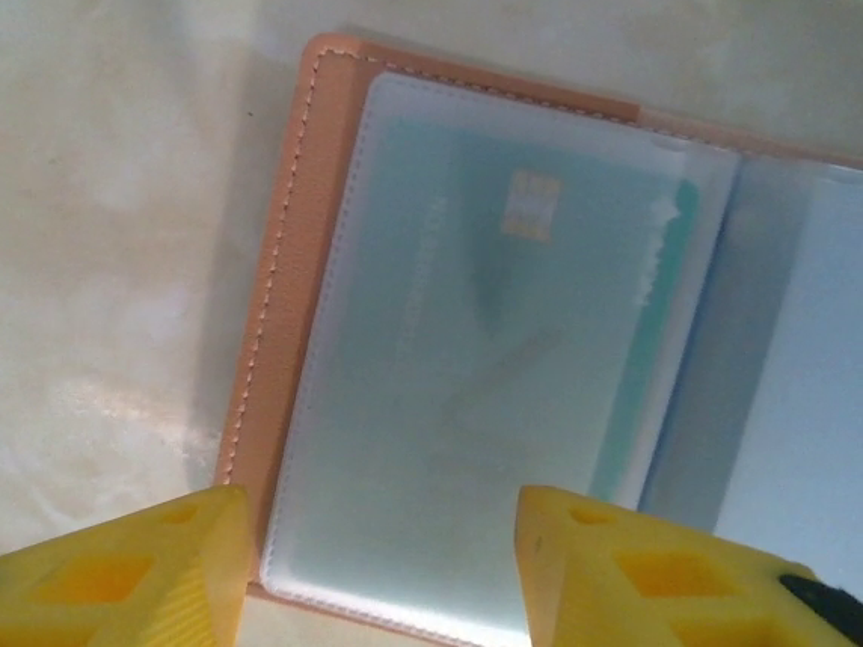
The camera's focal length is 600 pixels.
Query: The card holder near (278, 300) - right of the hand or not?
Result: No.
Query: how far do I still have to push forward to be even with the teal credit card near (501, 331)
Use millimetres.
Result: Roughly 20 mm.
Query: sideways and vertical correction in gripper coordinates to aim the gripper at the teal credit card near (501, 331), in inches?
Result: Right 0.8 in and up 0.9 in.
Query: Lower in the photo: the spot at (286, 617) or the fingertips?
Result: The spot at (286, 617).
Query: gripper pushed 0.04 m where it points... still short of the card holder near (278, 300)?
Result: No.
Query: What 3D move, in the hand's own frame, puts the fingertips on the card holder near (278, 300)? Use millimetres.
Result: Left 19 mm, up 24 mm and forward 27 mm.
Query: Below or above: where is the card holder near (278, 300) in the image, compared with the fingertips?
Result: Above.
